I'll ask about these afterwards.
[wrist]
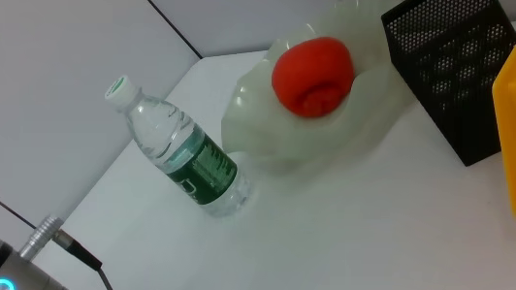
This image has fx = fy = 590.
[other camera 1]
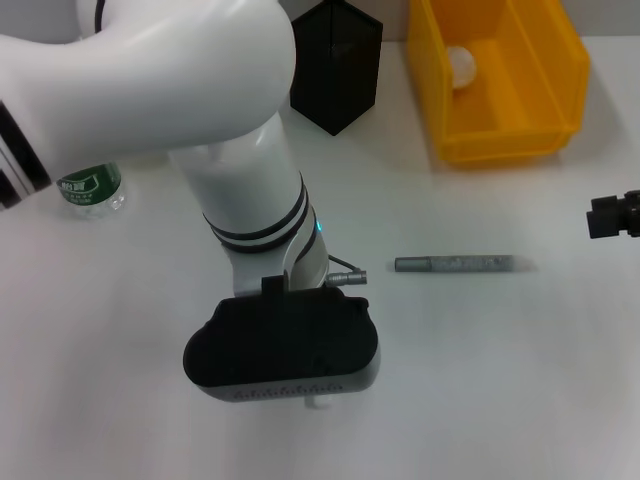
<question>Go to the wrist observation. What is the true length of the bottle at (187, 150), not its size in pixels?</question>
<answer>0.182 meters</answer>
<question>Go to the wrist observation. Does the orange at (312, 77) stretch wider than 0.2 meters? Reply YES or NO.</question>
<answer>NO</answer>
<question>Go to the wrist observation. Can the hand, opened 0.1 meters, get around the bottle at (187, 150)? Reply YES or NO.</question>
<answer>YES</answer>
